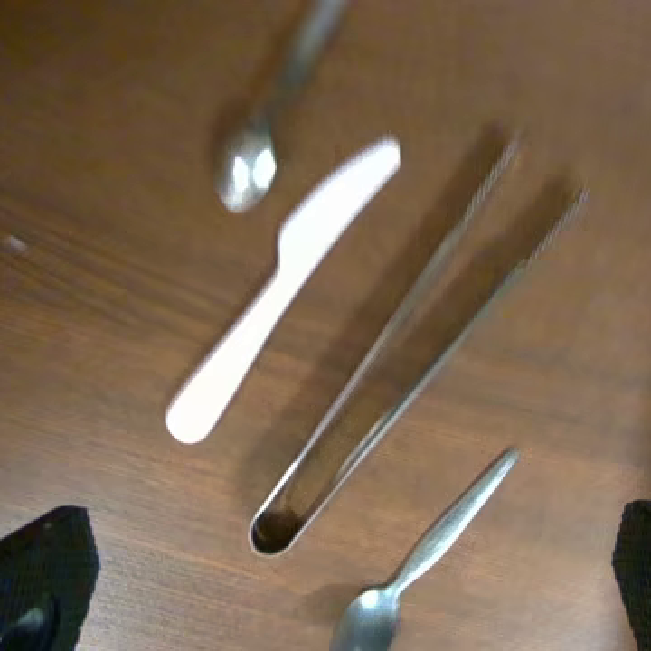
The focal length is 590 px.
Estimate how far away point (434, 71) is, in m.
0.294
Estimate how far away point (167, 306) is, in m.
0.292
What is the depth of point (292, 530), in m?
0.285
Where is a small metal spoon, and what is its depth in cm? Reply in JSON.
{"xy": [380, 604], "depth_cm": 28.1}
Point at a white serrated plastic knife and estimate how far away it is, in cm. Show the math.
Position in the image: (344, 192)
Edge pixels: (171, 433), (379, 141)
Span in pixels = sqrt((379 - 171)^2 + (433 - 141)^2) = 359 px
Real span ≈ 17.7 cm
Depth = focal length * real span / span in pixels = 590 * 17.7 / 359 = 29.1 cm
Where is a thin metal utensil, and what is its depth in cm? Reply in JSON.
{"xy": [275, 525], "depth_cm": 28.5}
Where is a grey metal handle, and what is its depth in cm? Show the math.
Position in the image: (443, 532)
Edge pixels: (392, 588), (518, 454)
Span in pixels = sqrt((518 - 392)^2 + (588 - 454)^2) = 184 px
Real span ≈ 8.9 cm
Depth = focal length * real span / span in pixels = 590 * 8.9 / 184 = 28.5 cm
